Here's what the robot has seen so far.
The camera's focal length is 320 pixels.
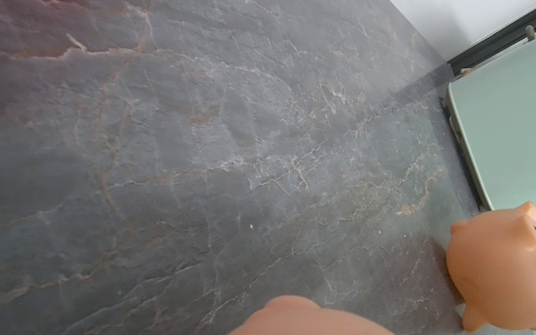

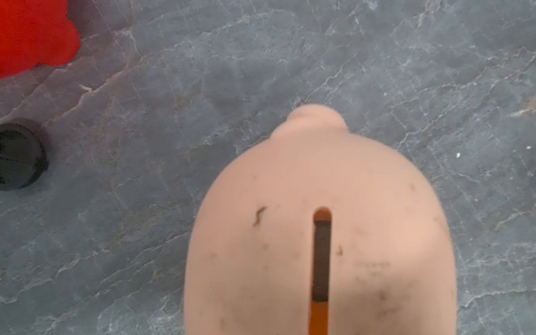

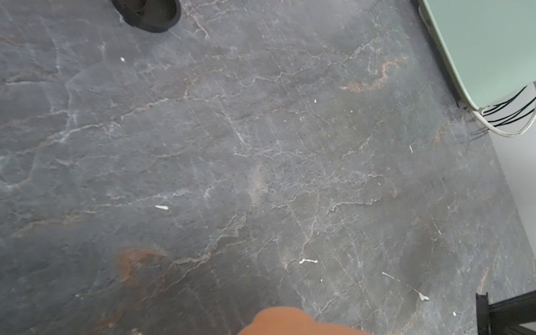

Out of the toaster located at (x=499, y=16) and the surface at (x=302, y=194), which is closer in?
the surface at (x=302, y=194)

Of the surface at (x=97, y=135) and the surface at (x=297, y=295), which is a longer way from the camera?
the surface at (x=297, y=295)

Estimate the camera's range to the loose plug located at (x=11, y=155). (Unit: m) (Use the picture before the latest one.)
about 0.20 metres

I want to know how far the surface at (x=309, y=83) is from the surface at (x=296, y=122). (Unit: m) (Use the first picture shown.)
about 0.05 metres

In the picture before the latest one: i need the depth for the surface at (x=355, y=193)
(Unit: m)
about 0.08 metres

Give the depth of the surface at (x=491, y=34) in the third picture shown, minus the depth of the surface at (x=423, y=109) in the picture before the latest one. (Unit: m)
0.23 metres

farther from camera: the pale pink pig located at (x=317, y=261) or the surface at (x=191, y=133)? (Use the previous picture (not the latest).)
the surface at (x=191, y=133)

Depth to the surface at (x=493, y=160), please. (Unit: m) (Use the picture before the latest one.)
about 0.18 metres

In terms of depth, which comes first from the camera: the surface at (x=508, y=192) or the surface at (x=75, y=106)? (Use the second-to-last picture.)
the surface at (x=508, y=192)

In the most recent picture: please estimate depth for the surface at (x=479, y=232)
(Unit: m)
about 0.38 metres

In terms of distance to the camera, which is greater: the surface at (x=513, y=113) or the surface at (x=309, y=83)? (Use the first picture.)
the surface at (x=513, y=113)

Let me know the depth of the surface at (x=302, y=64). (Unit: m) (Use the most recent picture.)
about 0.26 metres

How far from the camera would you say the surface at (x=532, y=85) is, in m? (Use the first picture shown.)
about 0.42 metres

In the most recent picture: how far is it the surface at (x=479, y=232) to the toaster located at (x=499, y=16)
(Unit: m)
about 0.28 metres

